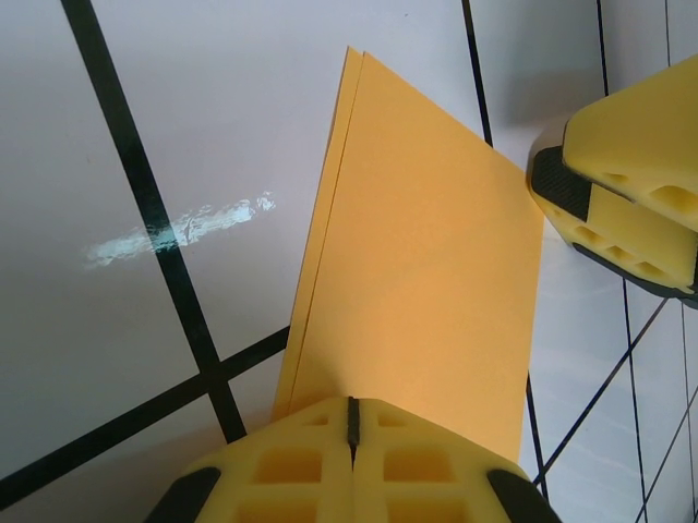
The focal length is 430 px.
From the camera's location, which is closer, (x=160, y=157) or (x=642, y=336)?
(x=160, y=157)

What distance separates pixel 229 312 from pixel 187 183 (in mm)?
24

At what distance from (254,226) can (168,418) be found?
0.037 meters

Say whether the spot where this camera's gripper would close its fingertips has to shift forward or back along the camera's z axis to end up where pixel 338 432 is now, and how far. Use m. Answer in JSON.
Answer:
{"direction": "back", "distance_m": 0.019}

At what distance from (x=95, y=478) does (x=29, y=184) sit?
45 mm

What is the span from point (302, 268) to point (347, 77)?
0.043 m

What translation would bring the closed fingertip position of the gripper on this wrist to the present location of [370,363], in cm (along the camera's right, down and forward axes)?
(0.4, -1.1, 0.8)

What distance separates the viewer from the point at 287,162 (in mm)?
85

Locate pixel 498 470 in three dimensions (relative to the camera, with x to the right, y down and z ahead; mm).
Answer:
(22, 30, 63)

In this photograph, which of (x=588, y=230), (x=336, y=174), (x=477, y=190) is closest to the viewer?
(x=336, y=174)

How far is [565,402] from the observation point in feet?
0.566

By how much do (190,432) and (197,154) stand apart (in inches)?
1.89

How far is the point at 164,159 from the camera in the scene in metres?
0.070

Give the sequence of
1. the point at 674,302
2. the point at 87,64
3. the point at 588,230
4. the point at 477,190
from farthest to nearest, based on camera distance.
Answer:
the point at 674,302, the point at 588,230, the point at 477,190, the point at 87,64

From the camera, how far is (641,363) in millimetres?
234

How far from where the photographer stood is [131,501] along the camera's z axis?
0.069m

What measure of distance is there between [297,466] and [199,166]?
0.176ft

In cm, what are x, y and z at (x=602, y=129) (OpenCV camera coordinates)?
(6.5, -3.4, 10.9)

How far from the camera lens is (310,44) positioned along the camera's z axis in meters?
0.087

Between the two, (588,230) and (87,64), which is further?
(588,230)

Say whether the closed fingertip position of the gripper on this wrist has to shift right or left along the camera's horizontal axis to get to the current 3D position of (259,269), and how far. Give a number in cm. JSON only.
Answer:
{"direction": "left", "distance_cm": 1.8}

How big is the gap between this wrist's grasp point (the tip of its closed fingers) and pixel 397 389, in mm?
18

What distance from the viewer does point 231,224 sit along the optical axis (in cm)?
7.8

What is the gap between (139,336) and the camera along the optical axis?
0.069m

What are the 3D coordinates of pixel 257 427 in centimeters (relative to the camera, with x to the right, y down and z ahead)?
(-1.7, 3.2, 8.3)

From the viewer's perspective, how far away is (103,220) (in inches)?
2.54

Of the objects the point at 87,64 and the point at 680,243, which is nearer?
the point at 87,64
